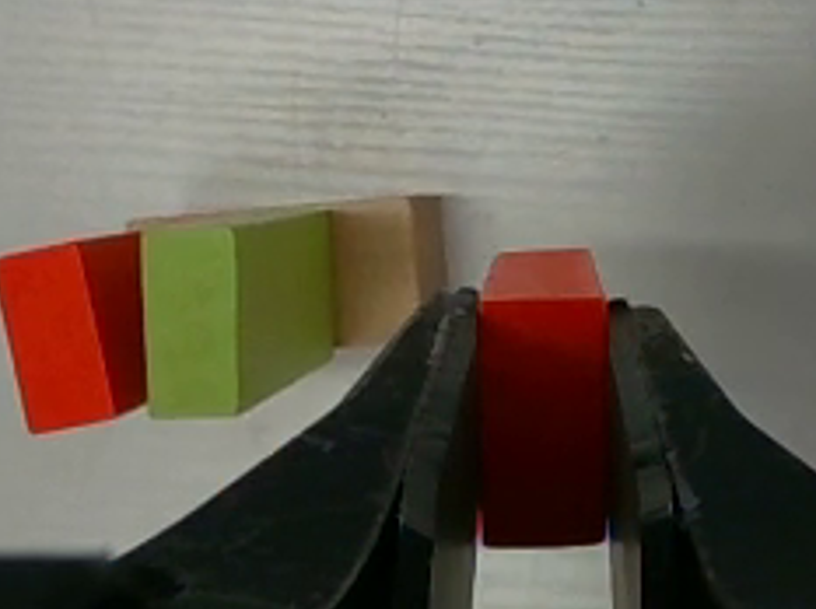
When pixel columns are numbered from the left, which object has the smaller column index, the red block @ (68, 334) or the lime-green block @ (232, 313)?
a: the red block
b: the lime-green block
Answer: a
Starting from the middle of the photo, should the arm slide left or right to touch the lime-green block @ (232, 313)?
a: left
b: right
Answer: a
